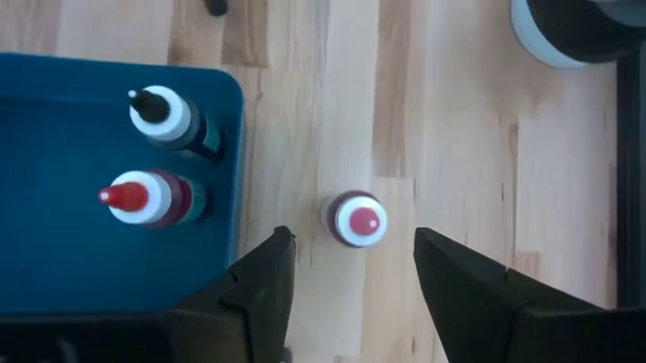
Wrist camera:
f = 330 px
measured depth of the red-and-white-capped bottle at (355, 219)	17.4 cm
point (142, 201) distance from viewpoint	16.2 cm
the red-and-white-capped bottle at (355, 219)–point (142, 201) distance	10.8 cm
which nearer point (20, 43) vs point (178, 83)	point (178, 83)
